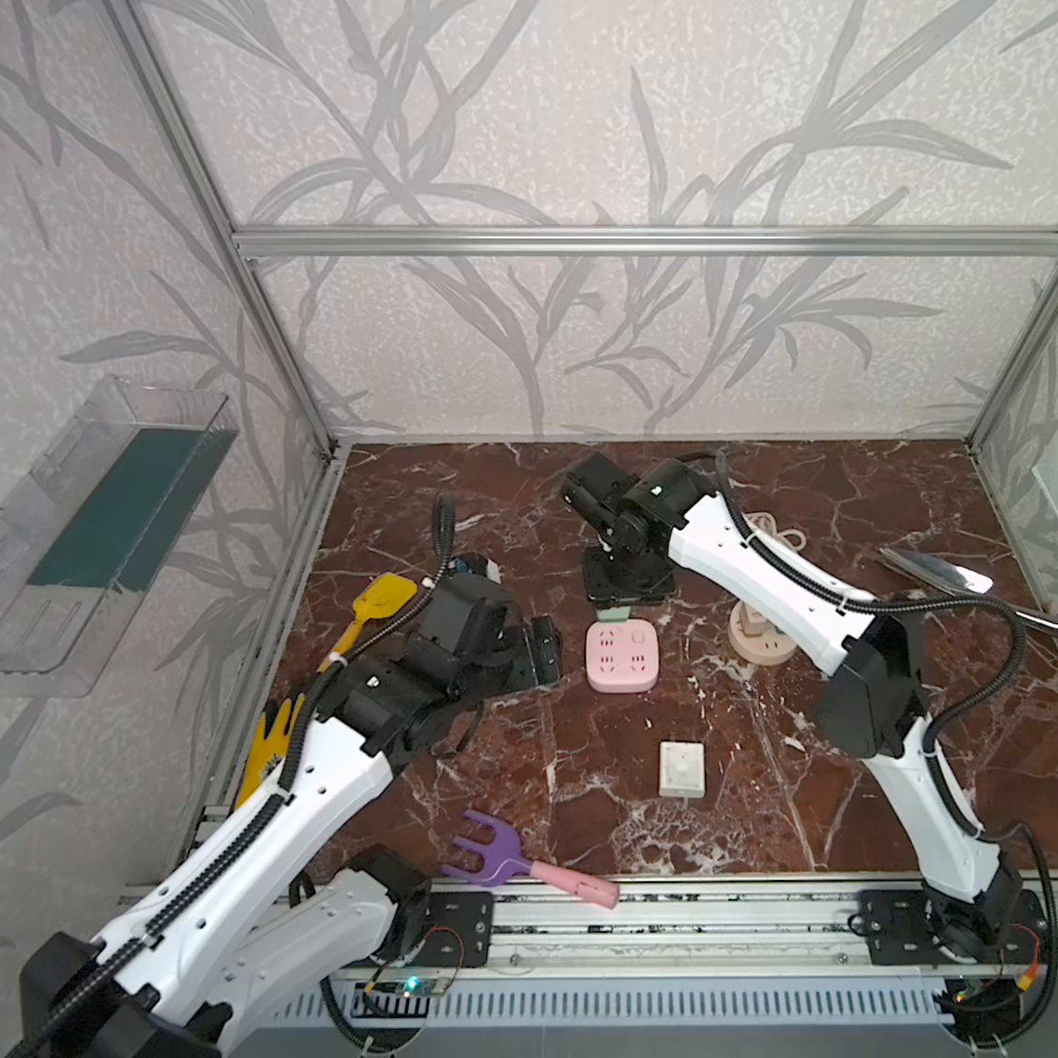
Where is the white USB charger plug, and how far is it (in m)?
(681, 766), 0.844 m
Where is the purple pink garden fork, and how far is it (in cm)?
(503, 863), 78.0 cm
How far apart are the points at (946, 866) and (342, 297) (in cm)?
106.8
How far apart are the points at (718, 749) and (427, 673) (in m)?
0.462
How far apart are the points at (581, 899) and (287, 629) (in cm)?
57.1
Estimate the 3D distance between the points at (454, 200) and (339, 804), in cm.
77.7
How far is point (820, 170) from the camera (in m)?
0.923
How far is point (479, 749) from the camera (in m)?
0.887
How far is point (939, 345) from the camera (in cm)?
114.1
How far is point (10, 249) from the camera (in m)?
0.643
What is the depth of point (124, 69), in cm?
78.0
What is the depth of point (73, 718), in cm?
71.9
